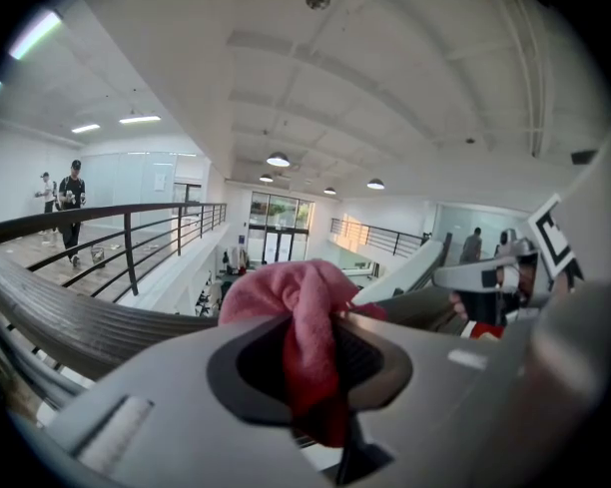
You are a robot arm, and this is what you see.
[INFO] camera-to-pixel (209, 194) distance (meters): 3.8
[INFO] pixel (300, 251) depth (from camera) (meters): 8.9
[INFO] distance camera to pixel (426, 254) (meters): 3.0
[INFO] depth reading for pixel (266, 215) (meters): 7.5
